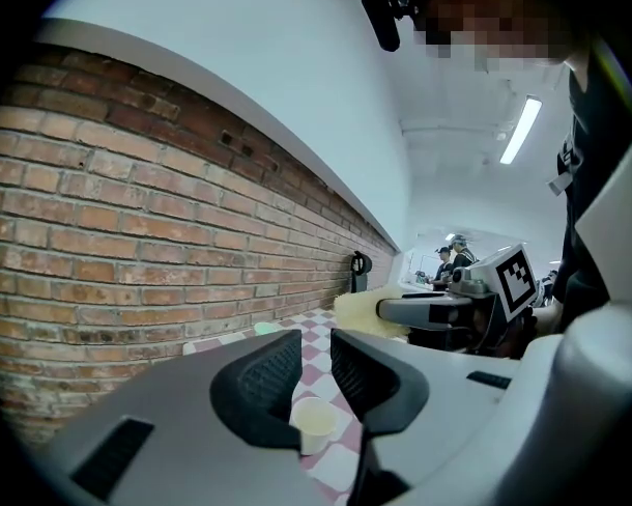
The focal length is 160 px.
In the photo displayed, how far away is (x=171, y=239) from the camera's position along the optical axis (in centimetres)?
32.7

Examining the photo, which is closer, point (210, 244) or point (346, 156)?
point (210, 244)

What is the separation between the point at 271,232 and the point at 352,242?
0.788 meters

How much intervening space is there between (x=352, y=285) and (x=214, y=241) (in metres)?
0.838

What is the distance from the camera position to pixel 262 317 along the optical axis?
24.80 inches

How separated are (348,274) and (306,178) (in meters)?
0.843

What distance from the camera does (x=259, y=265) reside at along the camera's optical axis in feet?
1.902

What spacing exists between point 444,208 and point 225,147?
11.937 ft

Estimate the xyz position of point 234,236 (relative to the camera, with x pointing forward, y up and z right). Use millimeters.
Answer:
(480, 53, -266)

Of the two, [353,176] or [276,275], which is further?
[353,176]

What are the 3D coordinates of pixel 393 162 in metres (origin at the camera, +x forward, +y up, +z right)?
(1.394, 0.938, 0.792)

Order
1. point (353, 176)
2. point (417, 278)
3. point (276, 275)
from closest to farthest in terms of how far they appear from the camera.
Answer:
1. point (276, 275)
2. point (353, 176)
3. point (417, 278)

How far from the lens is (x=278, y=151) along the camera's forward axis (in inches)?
21.22

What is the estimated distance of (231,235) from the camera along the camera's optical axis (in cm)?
47.0

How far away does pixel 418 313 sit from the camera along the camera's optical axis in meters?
0.141

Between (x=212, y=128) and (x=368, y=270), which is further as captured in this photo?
(x=368, y=270)

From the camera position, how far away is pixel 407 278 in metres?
3.770

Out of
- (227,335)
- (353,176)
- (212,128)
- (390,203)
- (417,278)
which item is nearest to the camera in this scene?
(212,128)

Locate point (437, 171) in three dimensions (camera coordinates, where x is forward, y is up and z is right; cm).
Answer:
(246.0, 163.2, 241.5)

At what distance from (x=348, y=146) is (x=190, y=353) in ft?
3.319

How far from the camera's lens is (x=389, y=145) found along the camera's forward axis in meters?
1.217

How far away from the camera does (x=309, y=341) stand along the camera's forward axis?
0.595 m

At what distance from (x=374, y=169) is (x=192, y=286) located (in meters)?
1.181
